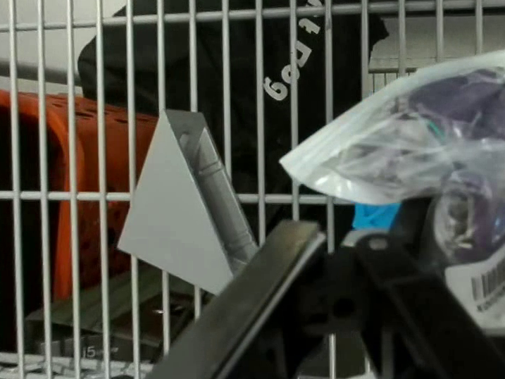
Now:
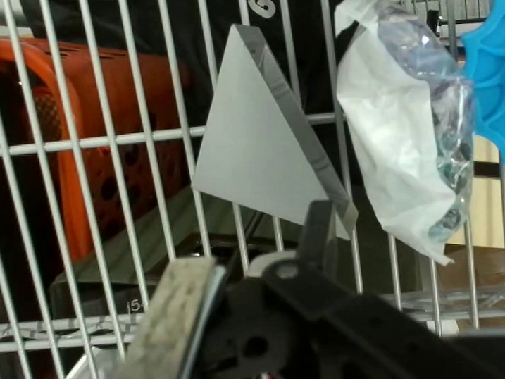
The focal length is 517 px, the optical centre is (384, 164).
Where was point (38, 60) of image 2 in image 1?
[56, 119]
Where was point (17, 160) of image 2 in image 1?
[25, 204]
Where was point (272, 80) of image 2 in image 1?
[199, 161]
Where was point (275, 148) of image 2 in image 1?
[188, 221]
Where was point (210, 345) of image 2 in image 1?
on the gripper
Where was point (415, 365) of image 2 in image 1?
on the gripper
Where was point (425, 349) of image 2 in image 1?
on the gripper
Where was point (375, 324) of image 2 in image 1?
on the gripper
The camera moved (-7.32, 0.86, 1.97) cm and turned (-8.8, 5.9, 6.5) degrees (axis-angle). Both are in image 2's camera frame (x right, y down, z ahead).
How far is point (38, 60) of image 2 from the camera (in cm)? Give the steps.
Match in image 1: (56, 119)
Lens distortion: small
With the camera's turn undone = (56, 119) rotated by (8.8, -5.9, -6.5) degrees = (-40, 76)
Parallax in x = -40 - 38 = -78 px
Pixels from centre = -40 - 384 = -424 px
Depth = (focal length * move right - pixels from centre * move ahead) / parallax = (517 * (-7.32) - (-424) * 1.97) / (-78) = (-3784.44 - (-835.28)) / (-78) = -2949.16 / (-78) = 37.8 cm
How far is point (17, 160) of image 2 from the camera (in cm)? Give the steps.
Match in image 1: (25, 204)
Lens distortion: small
With the camera's turn undone = (25, 204) rotated by (8.8, -5.9, -6.5) degrees = (-54, 171)
Parallax in x = -54 - 17 = -71 px
Pixels from centre = -54 - 384 = -438 px
Depth = (focal length * move right - pixels from centre * move ahead) / parallax = (517 * (-7.32) - (-438) * 1.97) / (-71) = (-3784.44 - (-862.86)) / (-71) = -2921.58 / (-71) = 41.1 cm
